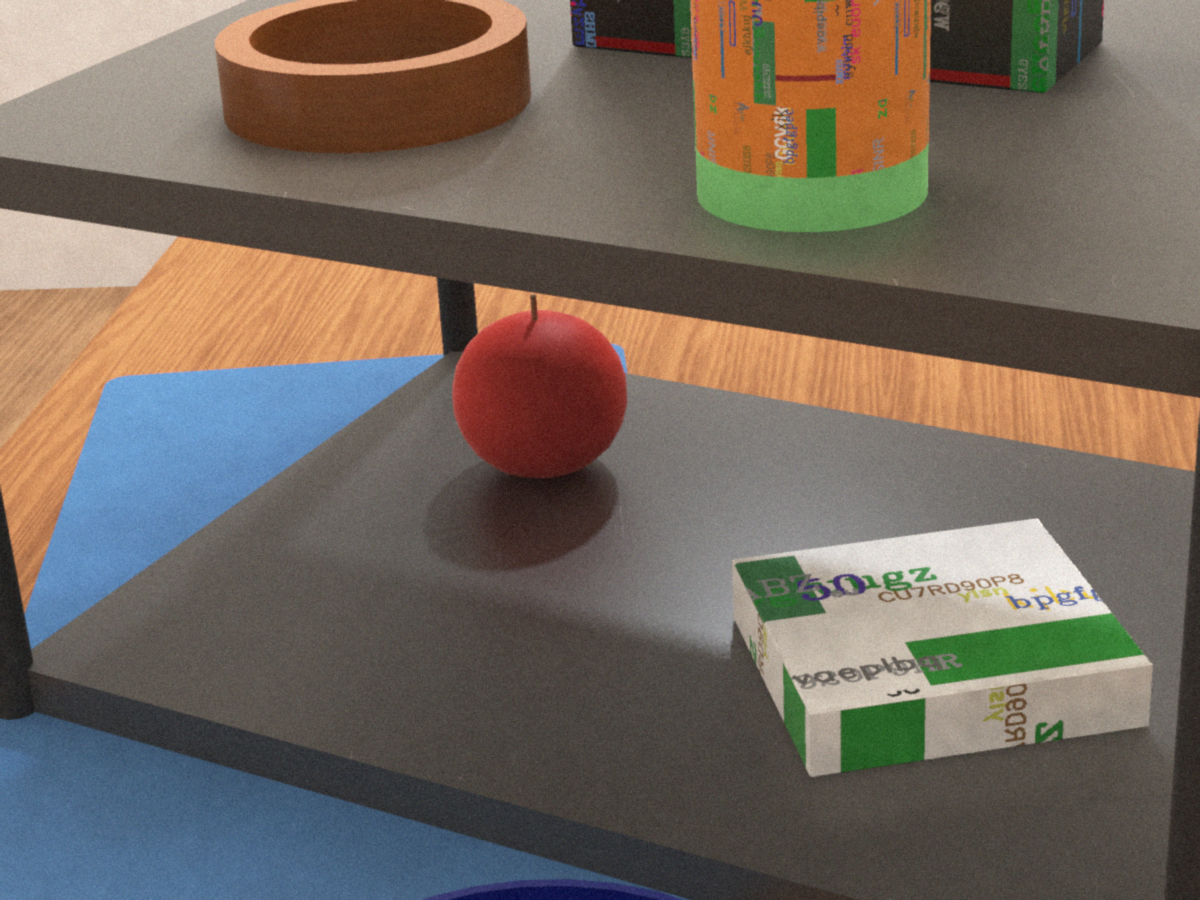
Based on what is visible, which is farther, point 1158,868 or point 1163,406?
point 1163,406

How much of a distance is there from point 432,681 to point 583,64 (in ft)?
0.70

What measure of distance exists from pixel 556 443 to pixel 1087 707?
0.24 m

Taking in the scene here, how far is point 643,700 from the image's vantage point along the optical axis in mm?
744

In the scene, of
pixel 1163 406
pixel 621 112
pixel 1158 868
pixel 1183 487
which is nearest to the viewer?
pixel 1158 868

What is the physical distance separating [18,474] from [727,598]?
34.1cm

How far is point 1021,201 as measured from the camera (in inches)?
23.82

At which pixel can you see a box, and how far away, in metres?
[936,647], 0.718 metres

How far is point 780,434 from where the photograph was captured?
92.0 centimetres

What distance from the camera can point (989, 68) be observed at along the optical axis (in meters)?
0.69

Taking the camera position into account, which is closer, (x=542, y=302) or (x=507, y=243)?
(x=507, y=243)

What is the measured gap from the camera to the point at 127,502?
93.2 centimetres

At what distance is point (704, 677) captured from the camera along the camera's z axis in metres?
0.76

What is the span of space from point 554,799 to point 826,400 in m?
0.34

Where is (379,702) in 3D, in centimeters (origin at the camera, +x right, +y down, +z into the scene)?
(-7.3, 8.4, 75.1)

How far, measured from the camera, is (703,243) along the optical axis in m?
0.59

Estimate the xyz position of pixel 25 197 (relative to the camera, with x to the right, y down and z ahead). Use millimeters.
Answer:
(-175, -77, 687)

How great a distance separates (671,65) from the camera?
736 millimetres
